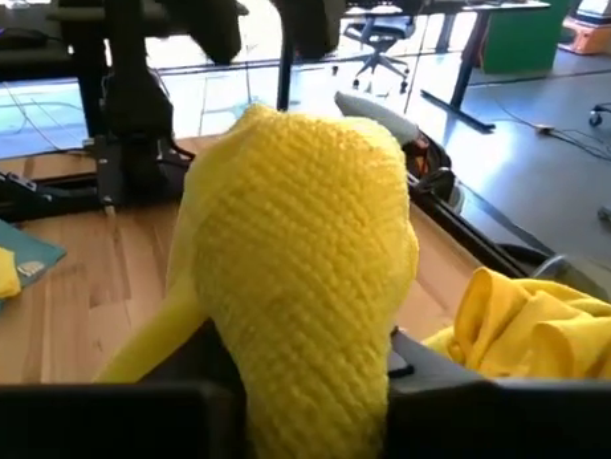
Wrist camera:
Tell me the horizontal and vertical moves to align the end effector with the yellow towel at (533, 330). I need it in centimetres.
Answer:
right 17.6 cm, down 10.9 cm
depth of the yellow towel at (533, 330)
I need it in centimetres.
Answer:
28.0 cm
